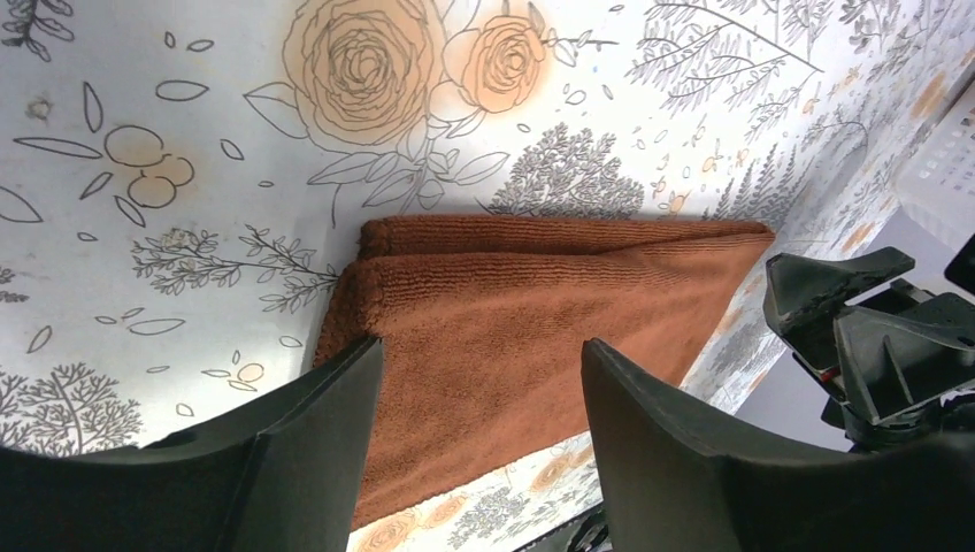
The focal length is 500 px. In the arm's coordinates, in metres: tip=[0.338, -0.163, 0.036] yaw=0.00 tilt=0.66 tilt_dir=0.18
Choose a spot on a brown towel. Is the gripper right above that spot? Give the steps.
Brown towel: at (482, 292)
Where the gripper would land: (448, 311)
Gap right in the picture ≈ 0.013 m
Gap up in the picture ≈ 0.001 m
Picture right, in the arm's axes = (cos(yaw), sin(yaw)) = (cos(0.00), sin(0.00)) = (1.000, 0.000)
Picture up, in the arm's axes = (-sin(yaw), cos(yaw)) = (0.000, 1.000)
Move = gap right * picture right + gap up * picture up = 0.013 * (1.000, 0.000) + 0.001 * (0.000, 1.000) = (0.013, 0.001) m
Target = tip + move = (0.338, -0.163) + (0.013, 0.001) = (0.351, -0.162) m
Length of the move = sqrt(0.013^2 + 0.001^2) = 0.013 m
Lined up (within 0.02 m)? 0.013 < 0.02, so yes
